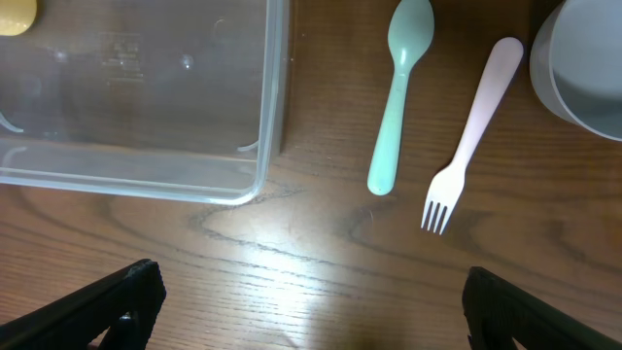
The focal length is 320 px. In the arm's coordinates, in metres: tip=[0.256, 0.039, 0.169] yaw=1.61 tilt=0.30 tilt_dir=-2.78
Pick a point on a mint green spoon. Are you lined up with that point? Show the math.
Mint green spoon: pixel (411, 30)
Going straight down, the gripper lands at: (329, 183)
Offset right in the picture: about 0.062 m
Offset up in the picture: about 0.121 m
Picture right, in the arm's axes = (cos(yaw), sin(yaw)) = (cos(1.61), sin(1.61)) = (-0.039, 0.999)
Picture up, in the arm's axes = (-sin(yaw), cos(yaw)) = (-0.999, -0.039)
Move = offset right * picture right + offset up * picture up = 0.062 * (-0.039, 0.999) + 0.121 * (-0.999, -0.039) = (-0.123, 0.057) m
Goal = tip + move = (0.256, 0.039) + (-0.123, 0.057) = (0.133, 0.096) m
Distance to move = sqrt((-0.123)^2 + 0.057^2) = 0.136 m
Lined up (within 0.02 m)? 0.136 >= 0.02, so no
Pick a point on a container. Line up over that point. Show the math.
Container: pixel (143, 79)
Going straight down, the gripper lands at: (329, 183)
Offset right in the picture: about -0.164 m
Offset up in the picture: about 0.089 m
Picture right, in the arm's axes = (cos(yaw), sin(yaw)) = (cos(1.61), sin(1.61)) = (-0.039, 0.999)
Picture up, in the arm's axes = (-sin(yaw), cos(yaw)) = (-0.999, -0.039)
Move = offset right * picture right + offset up * picture up = -0.164 * (-0.039, 0.999) + 0.089 * (-0.999, -0.039) = (-0.083, -0.167) m
Goal = tip + move = (0.256, 0.039) + (-0.083, -0.167) = (0.173, -0.128) m
Distance to move = sqrt((-0.083)^2 + (-0.167)^2) = 0.186 m
Lined up before moving (within 0.02 m)? 0.186 >= 0.02, so no
